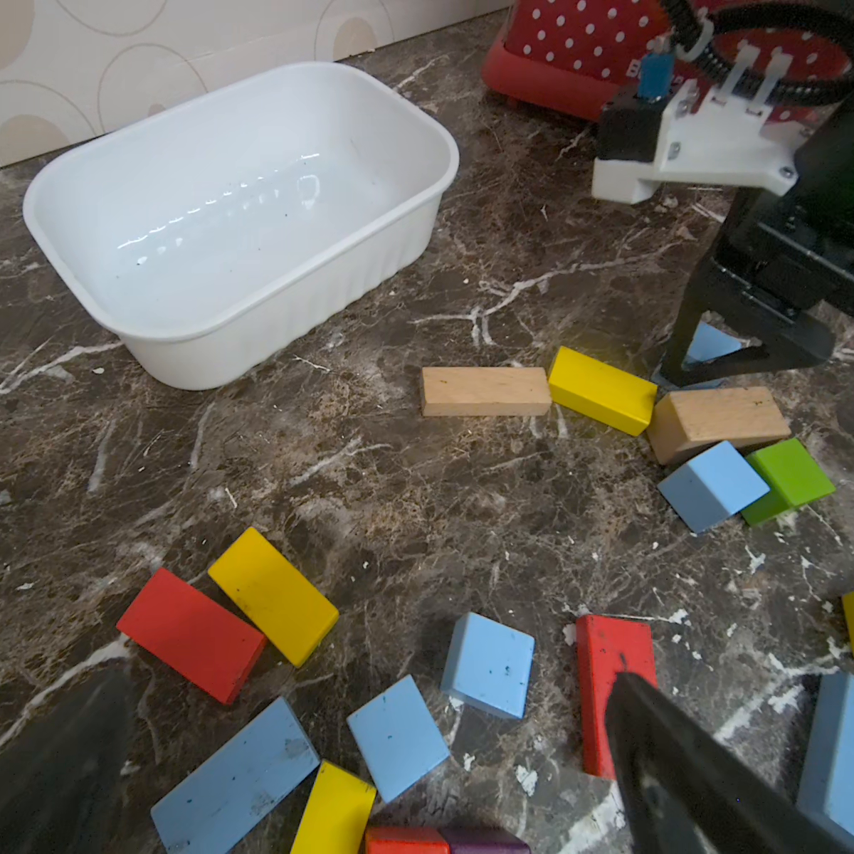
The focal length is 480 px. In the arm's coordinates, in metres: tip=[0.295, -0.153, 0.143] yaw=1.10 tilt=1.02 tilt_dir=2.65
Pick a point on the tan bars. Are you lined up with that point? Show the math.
Tan bars: pixel (486, 389)
Where the gripper would land if it went straight down: (361, 716)
Offset right in the image ~ 0.073 m
Offset up in the image ~ 0.156 m
Image right, in the arm's axes = (cos(yaw), sin(yaw)) = (cos(1.10), sin(1.10)) = (0.454, 0.891)
Image up, in the arm's axes = (-sin(yaw), cos(yaw)) = (-0.891, 0.454)
Move = offset right * image right + offset up * image up = 0.073 * (0.454, 0.891) + 0.156 * (-0.891, 0.454) = (-0.106, 0.136) m
Goal = tip + move = (0.295, -0.153) + (-0.106, 0.136) = (0.189, -0.017) m
Distance to move = sqrt((-0.106)**2 + 0.136**2) = 0.172 m
Lined up (within 0.02 m)? 0.172 >= 0.02, so no
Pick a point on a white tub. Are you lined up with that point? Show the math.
White tub: pixel (281, 324)
Where the gripper would land if it went straight down: (361, 716)
Offset right in the image ~ -0.046 m
Offset up in the image ~ 0.182 m
Image right, in the arm's axes = (cos(yaw), sin(yaw)) = (cos(1.10), sin(1.10)) = (0.454, 0.891)
Image up, in the arm's axes = (-sin(yaw), cos(yaw)) = (-0.891, 0.454)
Move = offset right * image right + offset up * image up = -0.046 * (0.454, 0.891) + 0.182 * (-0.891, 0.454) = (-0.183, 0.042) m
Goal = tip + move = (0.295, -0.153) + (-0.183, 0.042) = (0.112, -0.111) m
Distance to move = sqrt((-0.183)**2 + 0.042**2) = 0.188 m
Lined up (within 0.02 m)? 0.188 >= 0.02, so no
